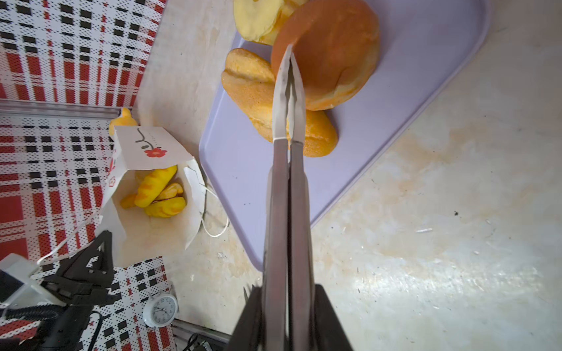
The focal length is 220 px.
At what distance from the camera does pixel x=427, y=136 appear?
That's 0.182 metres.
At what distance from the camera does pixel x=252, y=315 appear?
That's 0.075 metres.
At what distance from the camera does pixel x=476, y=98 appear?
That's 0.158 metres.
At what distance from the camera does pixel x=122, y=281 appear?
That's 0.720 metres.
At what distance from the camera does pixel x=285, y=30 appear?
That's 0.178 metres.
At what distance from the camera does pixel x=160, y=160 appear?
That's 0.416 metres.
